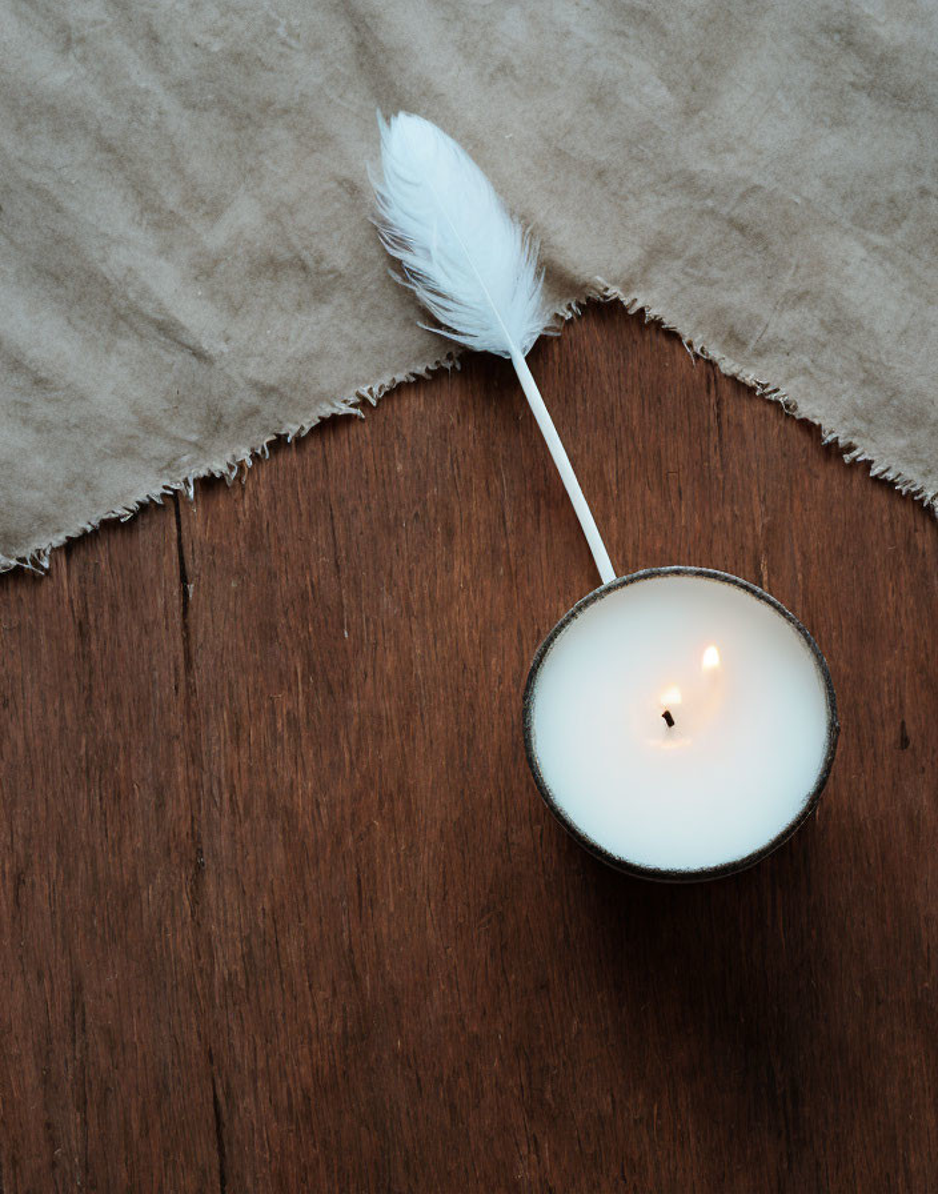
### How wide is the metal rim of candle holder @ (634, 865) where the fingers would close on it?
Just about 75mm.

